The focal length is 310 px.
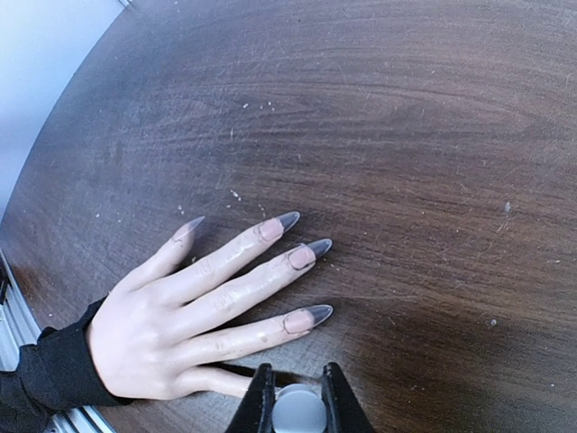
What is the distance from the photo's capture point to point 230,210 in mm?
191

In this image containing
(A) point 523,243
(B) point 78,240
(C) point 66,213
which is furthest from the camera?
(C) point 66,213

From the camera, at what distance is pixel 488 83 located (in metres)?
0.147

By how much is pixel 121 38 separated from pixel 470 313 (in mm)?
684

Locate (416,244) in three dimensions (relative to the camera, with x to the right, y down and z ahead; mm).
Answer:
(58, 14, 137)

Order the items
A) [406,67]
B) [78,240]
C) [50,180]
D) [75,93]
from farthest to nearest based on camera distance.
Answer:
[75,93], [50,180], [78,240], [406,67]

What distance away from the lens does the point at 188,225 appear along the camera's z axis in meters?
0.172

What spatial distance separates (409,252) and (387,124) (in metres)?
0.076

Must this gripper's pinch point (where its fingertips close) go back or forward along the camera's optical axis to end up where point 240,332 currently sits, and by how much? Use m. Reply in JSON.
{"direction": "forward", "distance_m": 0.046}

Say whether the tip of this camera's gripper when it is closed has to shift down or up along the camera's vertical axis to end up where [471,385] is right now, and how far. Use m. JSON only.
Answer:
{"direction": "down", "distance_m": 0.020}

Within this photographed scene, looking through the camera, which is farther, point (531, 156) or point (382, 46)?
point (382, 46)

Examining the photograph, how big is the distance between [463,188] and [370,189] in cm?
4.9

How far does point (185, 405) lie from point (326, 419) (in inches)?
5.30

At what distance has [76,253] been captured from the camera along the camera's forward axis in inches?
10.22

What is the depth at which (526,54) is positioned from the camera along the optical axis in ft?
0.463

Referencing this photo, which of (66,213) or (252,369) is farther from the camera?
(66,213)

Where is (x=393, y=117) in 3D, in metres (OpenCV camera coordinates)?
(0.059, -0.056, 0.166)

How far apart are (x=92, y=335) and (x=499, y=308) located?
231mm

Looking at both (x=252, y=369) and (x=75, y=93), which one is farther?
(x=75, y=93)

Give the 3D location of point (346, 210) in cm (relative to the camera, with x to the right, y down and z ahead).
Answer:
(2.8, -0.2, 15.9)

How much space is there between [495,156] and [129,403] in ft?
0.891

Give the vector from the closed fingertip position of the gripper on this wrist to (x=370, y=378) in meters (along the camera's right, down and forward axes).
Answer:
(0.034, 0.020, 0.031)

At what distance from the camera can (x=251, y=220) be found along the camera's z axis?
0.595 ft

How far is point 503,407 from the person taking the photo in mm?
93

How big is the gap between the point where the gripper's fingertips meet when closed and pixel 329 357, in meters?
0.047

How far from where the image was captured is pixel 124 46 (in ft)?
1.427

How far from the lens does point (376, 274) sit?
0.140 meters
